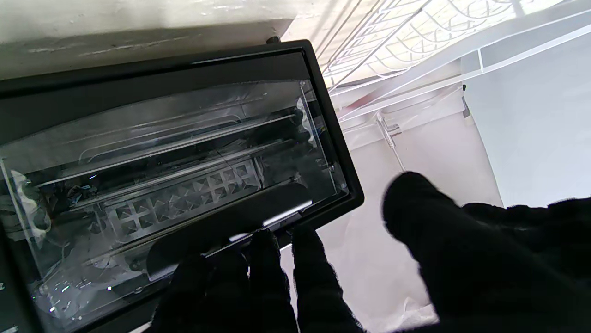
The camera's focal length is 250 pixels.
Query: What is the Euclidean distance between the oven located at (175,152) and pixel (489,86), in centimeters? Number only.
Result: 98.9
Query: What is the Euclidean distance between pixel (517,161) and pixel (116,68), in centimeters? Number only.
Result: 103.4
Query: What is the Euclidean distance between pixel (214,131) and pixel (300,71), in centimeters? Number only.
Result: 10.2
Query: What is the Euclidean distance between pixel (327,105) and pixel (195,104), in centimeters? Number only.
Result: 12.1
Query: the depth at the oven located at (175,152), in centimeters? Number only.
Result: 19.2
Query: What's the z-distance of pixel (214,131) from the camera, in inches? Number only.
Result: 8.1
